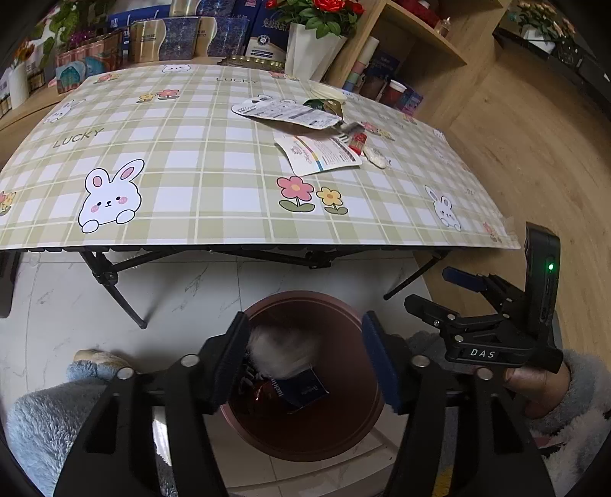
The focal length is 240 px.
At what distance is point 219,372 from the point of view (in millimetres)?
72

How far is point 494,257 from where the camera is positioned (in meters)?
0.653

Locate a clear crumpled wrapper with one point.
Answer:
(283, 350)

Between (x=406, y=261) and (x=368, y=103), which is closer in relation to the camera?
(x=368, y=103)

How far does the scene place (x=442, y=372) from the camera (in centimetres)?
6.5

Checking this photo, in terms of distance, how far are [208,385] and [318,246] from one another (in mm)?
169

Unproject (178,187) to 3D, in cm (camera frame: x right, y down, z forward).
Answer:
(-12.0, -6.4, 19.7)

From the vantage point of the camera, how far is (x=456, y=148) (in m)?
0.743

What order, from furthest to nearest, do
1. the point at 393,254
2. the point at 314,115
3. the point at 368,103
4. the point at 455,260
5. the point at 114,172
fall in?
the point at 393,254, the point at 455,260, the point at 368,103, the point at 314,115, the point at 114,172

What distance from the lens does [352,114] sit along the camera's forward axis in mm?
450

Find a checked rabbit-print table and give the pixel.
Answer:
(214, 161)

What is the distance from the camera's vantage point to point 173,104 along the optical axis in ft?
0.903

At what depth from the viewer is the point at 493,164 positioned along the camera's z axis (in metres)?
0.603

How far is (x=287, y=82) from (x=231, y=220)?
46.5cm

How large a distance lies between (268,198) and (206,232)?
73 mm

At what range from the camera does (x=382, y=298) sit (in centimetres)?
84.2

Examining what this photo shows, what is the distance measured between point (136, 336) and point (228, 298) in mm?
301

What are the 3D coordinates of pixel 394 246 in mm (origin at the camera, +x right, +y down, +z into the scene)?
(104, -9, 257)

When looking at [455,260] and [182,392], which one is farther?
[455,260]
